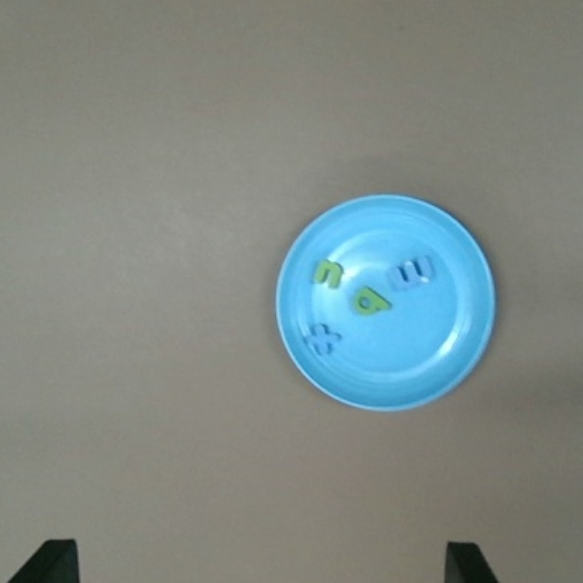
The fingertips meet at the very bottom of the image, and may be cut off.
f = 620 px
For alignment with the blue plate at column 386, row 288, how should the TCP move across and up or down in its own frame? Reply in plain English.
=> To line the gripper up with the blue plate at column 386, row 288 in its own frame, it should move 9.0 cm right and 7.6 cm up.
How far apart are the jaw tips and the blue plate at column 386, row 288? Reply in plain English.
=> The blue plate at column 386, row 288 lies roughly 44.9 cm from the fingertips.
